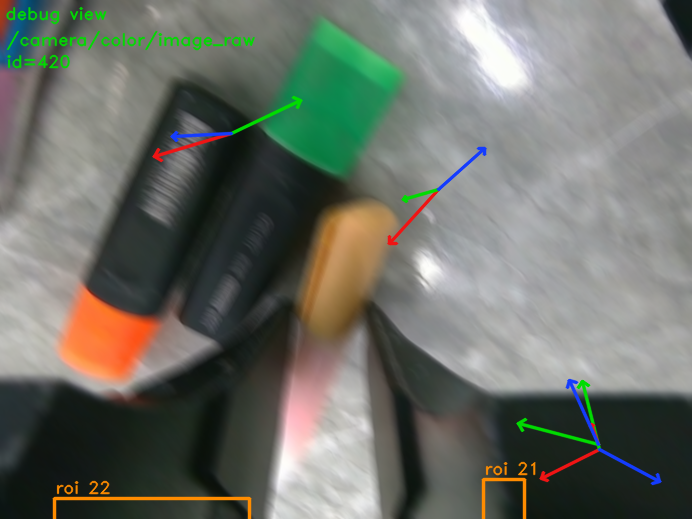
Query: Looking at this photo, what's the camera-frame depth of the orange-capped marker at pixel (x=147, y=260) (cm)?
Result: 13.0 centimeters
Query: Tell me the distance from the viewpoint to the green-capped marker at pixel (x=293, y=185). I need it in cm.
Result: 11.8 centimeters
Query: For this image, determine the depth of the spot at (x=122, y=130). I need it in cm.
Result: 12.9 centimeters
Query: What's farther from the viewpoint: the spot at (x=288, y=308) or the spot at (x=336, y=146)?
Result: the spot at (x=288, y=308)
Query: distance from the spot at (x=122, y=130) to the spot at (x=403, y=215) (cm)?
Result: 9.1 centimeters
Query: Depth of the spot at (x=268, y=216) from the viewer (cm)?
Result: 12.3 centimeters
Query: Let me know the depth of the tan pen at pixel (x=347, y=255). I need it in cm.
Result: 12.4 centimeters
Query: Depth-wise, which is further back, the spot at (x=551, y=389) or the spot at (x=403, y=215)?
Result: the spot at (x=551, y=389)
